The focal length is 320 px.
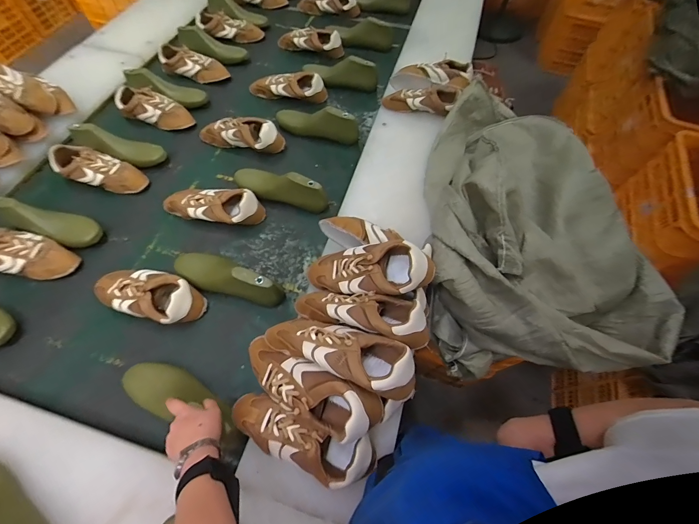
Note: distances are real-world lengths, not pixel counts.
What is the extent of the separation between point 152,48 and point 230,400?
127.1cm

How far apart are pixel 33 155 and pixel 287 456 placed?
1.05 metres

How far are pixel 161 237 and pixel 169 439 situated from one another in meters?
0.49

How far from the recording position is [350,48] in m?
1.25

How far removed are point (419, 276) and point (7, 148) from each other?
3.594 ft

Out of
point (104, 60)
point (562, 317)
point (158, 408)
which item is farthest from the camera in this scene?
point (104, 60)

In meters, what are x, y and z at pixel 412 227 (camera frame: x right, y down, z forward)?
(0.156, -0.084, 0.793)

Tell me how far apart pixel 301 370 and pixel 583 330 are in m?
0.58

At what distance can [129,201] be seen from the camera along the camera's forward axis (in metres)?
0.85

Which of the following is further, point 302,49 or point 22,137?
point 302,49

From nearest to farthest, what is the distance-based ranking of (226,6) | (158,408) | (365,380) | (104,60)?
(365,380) → (158,408) → (104,60) → (226,6)

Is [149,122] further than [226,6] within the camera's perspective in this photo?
No

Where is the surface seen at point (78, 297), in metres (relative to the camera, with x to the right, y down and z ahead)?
(-0.610, 0.080, 0.717)

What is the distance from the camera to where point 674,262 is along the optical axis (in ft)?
3.20

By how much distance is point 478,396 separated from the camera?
1.40 metres

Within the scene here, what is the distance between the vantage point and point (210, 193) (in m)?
0.81

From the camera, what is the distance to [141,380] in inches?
23.29

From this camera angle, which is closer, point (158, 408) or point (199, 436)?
point (199, 436)

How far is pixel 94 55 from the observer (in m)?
1.11

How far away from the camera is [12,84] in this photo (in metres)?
0.88

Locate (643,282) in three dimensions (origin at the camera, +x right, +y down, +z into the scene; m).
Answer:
(0.682, 0.047, 0.742)

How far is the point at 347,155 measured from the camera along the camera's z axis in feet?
3.11

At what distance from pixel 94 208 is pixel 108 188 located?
0.07m
